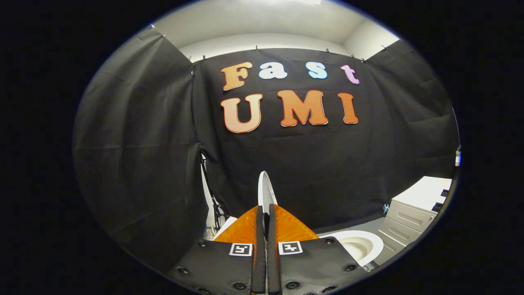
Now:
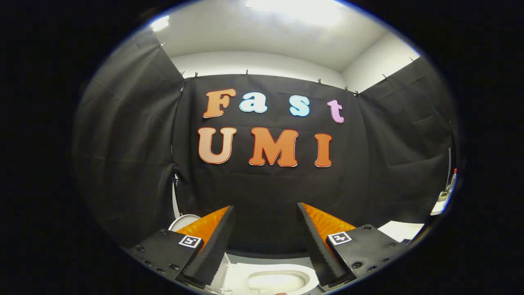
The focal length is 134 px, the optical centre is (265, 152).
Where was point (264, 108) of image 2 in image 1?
[284, 74]
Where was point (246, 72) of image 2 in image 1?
[256, 47]
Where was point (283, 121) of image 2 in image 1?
[306, 84]
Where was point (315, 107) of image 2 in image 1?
[331, 71]
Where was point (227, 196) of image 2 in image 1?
[262, 166]
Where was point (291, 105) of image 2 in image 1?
[309, 70]
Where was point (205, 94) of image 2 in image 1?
[220, 71]
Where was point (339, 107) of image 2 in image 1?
[352, 71]
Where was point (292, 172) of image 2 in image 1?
[324, 130]
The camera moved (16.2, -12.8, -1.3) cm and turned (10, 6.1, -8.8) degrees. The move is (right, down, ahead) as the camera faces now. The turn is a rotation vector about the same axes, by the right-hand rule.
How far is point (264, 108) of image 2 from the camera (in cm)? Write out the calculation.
In image 1: (284, 74)
Lens distortion: too large to triangulate
Depth ≈ 111.2 cm
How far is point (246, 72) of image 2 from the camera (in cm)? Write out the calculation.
In image 1: (256, 47)
Lens distortion: too large to triangulate
Depth ≈ 119.0 cm
